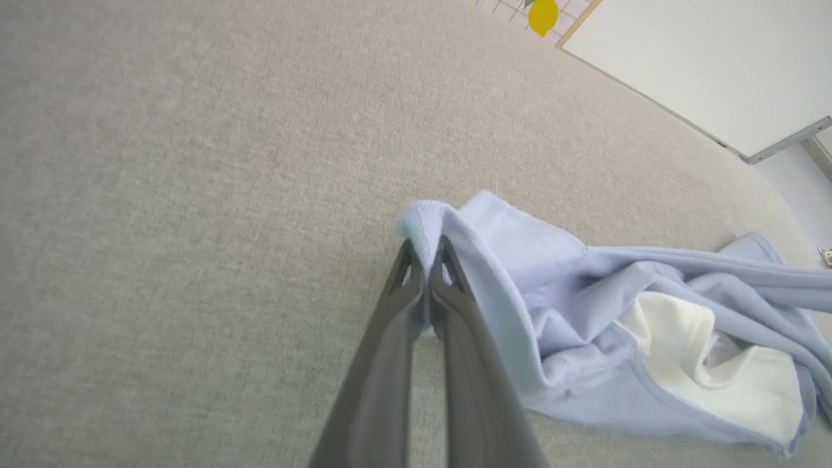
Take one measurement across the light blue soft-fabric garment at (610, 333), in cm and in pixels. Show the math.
True span ≈ 11.4 cm
Endpoints: (596, 426), (624, 248)
Apparent span = √((624 − 596)² + (426 − 248)²) = 180 px
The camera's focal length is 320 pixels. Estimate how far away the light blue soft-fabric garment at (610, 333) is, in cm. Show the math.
Depth = focal length × true span ÷ apparent span = 320 × 11.4 ÷ 180 = 20.3 cm
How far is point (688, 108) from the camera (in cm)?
115.8
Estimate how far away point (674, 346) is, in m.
0.19
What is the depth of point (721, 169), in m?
0.42
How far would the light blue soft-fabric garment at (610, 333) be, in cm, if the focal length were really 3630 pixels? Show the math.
Depth = focal length × true span ÷ apparent span = 3630 × 11.4 ÷ 180 = 229.9 cm
